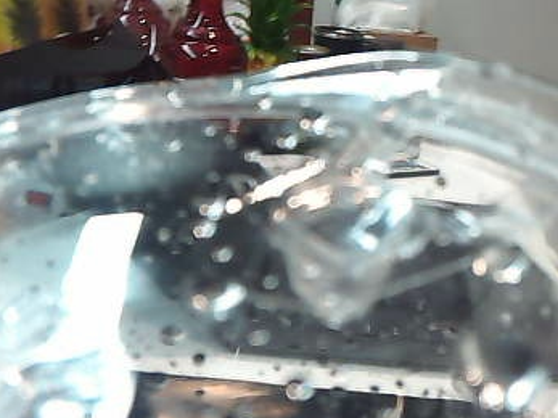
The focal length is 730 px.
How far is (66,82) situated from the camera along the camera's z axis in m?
0.504

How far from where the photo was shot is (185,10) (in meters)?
0.725

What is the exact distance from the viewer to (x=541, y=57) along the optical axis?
171.4 centimetres

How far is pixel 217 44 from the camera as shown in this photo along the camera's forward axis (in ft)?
2.356

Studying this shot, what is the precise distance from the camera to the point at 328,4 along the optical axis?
4.981 feet
